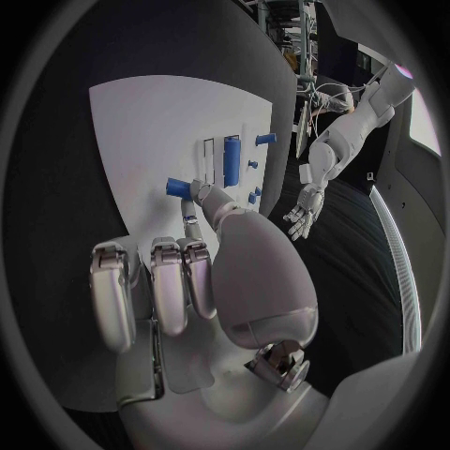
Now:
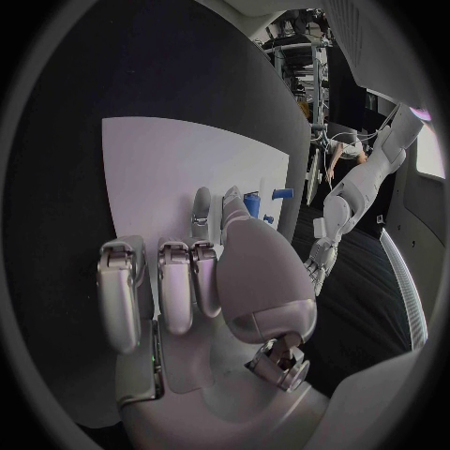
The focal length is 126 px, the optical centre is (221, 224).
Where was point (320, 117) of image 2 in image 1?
[307, 69]
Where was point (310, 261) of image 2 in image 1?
[298, 207]
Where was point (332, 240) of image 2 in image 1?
[318, 186]
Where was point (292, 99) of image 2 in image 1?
[274, 50]
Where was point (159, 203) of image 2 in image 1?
[149, 151]
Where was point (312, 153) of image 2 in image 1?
[301, 105]
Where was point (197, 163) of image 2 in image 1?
[180, 112]
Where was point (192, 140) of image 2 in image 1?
[174, 91]
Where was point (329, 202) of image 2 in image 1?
[314, 148]
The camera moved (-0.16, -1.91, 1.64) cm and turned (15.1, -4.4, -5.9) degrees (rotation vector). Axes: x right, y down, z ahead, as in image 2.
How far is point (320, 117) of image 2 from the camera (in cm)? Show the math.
Match in image 1: (307, 69)
Lens distortion: too large to triangulate
Depth by eye ≈ 73.2 cm
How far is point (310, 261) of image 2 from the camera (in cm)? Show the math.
Match in image 1: (298, 207)
Lens distortion: too large to triangulate
Depth by eye ≈ 36.8 cm
